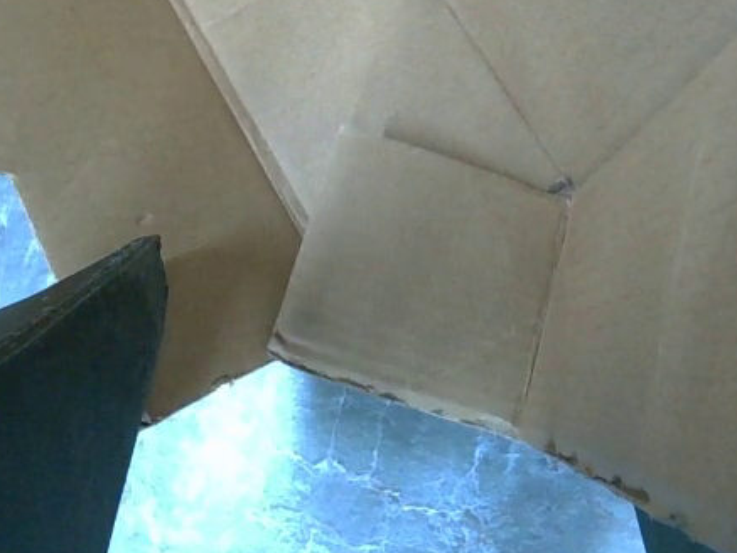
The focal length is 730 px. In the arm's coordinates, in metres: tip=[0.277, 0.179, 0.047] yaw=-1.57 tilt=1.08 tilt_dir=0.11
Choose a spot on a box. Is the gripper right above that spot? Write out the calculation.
Box: at (486, 108)
Going straight down, the gripper lands at: (381, 254)
Gap right in the image: about 0.023 m
Gap up in the image: about 0.034 m
Image right, in the arm's axes = (cos(yaw), sin(yaw)) = (cos(-1.57), sin(-1.57)) = (0.001, -1.000)
Image up, in the arm's axes = (-sin(yaw), cos(yaw)) = (1.000, 0.001)
Move = gap right * image right + gap up * image up = 0.023 * (0.001, -1.000) + 0.034 * (1.000, 0.001) = (0.034, -0.023) m
Target = tip + move = (0.277, 0.179) + (0.034, -0.023) = (0.311, 0.156) m
Distance to move = sqrt(0.034^2 + (-0.023)^2) = 0.041 m
Lined up (within 0.02 m)? 0.041 >= 0.02, so no
